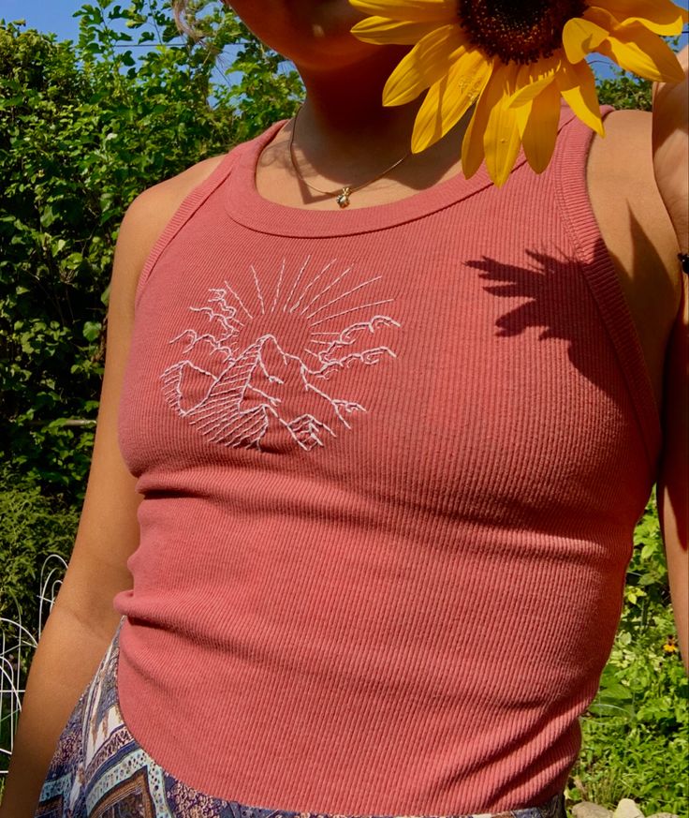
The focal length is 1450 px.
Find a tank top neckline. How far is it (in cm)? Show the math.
Location: (337, 218)
Edge pixels: (225, 204), (570, 117)
Span in pixels = √((570 - 225)² + (204 - 117)²) = 356 px
Actual span ≈ 21.0 cm
Distance = focal length × actual span / span in pixels = 1450 × 21.0 / 356 = 85.5 cm
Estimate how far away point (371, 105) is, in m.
0.888
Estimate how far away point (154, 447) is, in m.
0.855
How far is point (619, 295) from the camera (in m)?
0.737
